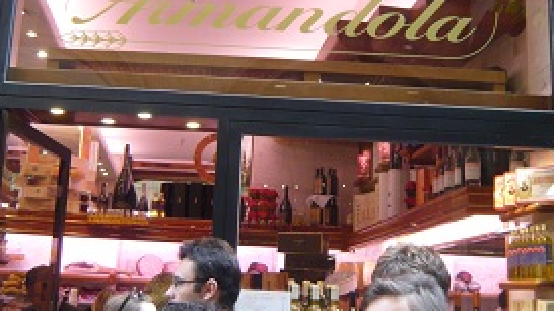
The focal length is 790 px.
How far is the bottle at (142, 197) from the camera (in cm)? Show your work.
Edges: (144, 181), (143, 212)
True size ~ 29.8 cm
Size in the image = sqrt((144 - 143)**2 + (212 - 181)**2) = 31 px
Distance from the camera = focal length * true size / size in the image = 790 * 29.8 / 31 = 759.4 cm
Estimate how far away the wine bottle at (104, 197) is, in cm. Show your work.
Edges: (104, 181), (102, 212)
True size ~ 29.5 cm
Size in the image = sqrt((104 - 102)**2 + (212 - 181)**2) = 31 px
Distance from the camera = focal length * true size / size in the image = 790 * 29.5 / 31 = 751.8 cm
